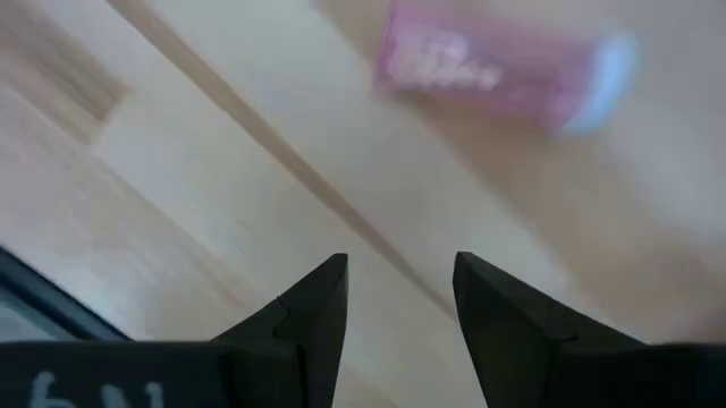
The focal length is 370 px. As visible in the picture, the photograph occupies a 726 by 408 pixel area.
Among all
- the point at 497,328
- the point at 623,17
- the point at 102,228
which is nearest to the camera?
the point at 497,328

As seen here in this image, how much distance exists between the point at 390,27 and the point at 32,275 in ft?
0.52

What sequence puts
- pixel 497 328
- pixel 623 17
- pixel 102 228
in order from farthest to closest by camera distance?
1. pixel 102 228
2. pixel 623 17
3. pixel 497 328

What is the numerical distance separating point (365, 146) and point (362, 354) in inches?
3.30

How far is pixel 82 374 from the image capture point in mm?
36

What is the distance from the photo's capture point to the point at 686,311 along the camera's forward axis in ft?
0.46

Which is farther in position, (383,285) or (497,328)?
(383,285)

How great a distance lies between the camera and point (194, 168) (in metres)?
0.12

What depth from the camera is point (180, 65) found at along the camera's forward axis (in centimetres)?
11.4

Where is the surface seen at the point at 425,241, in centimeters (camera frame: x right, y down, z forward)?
(2.1, 1.3, 13.3)

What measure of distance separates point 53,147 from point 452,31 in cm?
13.6

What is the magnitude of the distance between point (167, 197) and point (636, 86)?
0.16m

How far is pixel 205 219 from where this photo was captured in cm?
13.1

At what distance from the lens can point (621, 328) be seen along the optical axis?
0.470 ft

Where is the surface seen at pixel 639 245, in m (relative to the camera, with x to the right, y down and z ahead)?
(0.098, 0.014, 0.132)

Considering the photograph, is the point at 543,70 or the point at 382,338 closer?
the point at 543,70

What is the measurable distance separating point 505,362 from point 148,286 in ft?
0.42

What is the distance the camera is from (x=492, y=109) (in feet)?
0.39

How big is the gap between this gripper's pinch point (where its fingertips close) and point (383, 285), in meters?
0.03

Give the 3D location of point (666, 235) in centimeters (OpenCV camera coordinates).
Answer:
(10.7, 1.0, 13.1)

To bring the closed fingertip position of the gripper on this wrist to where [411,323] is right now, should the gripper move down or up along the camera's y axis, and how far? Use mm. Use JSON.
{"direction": "down", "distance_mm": 27}

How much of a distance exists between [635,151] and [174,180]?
0.16m

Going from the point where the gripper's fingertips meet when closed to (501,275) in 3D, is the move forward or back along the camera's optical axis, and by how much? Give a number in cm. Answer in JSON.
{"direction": "back", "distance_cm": 2.1}

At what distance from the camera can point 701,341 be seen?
0.474 ft

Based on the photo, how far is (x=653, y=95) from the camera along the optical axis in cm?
11.6

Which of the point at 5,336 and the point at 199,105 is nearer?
the point at 199,105

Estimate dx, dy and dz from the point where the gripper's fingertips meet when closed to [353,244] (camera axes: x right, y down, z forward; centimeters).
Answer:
(-1.6, -0.5, 2.4)
